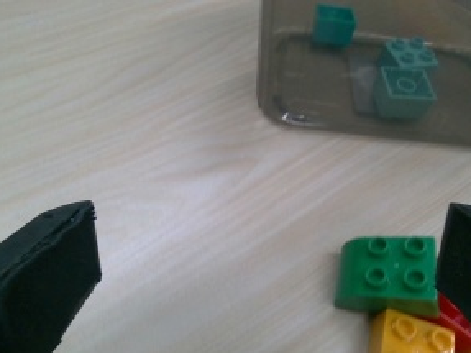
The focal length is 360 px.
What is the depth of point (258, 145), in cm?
24.5
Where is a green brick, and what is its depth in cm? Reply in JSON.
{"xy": [386, 273], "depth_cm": 16.0}
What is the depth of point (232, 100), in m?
0.27
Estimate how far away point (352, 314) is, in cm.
18.4
